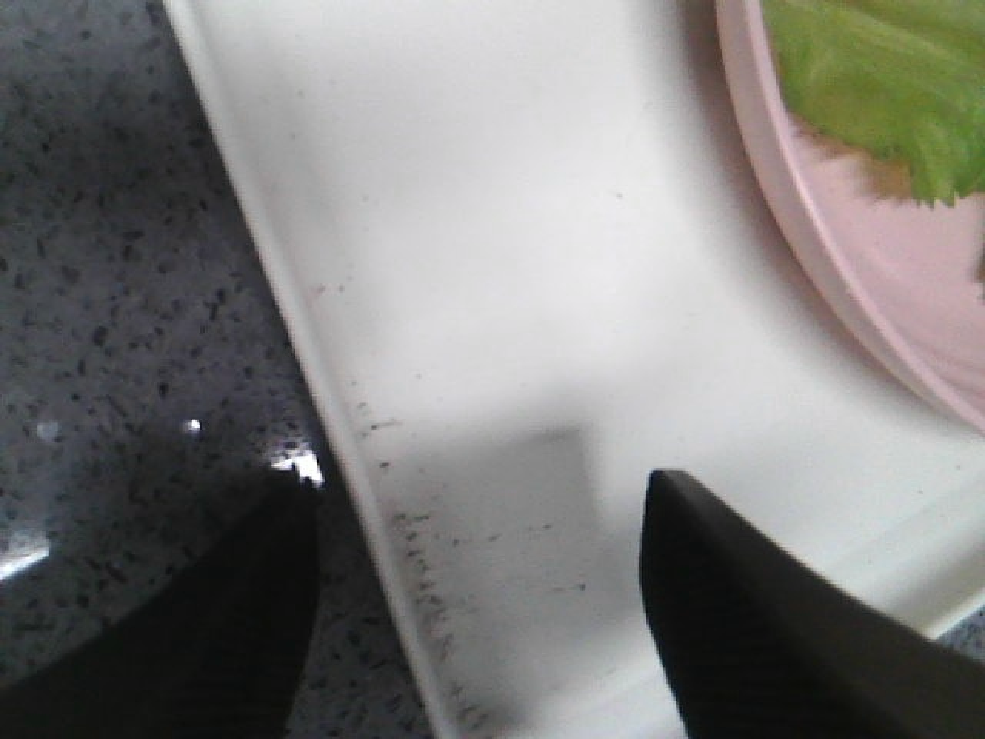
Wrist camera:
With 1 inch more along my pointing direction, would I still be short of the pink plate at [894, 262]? Yes
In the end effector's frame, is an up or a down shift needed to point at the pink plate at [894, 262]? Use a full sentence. In the tool frame, pointing straight at the pink plate at [894, 262] requires the gripper to move up.
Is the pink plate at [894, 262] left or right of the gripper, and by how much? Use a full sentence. Centering the tool tip on the pink plate at [894, 262] calls for a sideways translation of 3.7 inches to the right.
